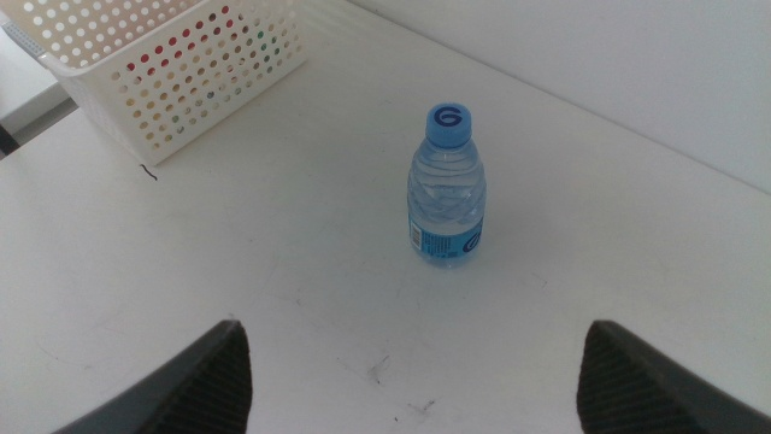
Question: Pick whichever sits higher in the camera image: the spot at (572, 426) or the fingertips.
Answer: The fingertips

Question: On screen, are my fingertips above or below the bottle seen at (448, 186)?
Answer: Below

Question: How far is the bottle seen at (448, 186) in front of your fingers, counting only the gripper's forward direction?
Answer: ~0.309 m

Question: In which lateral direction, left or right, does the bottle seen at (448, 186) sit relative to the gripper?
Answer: Right

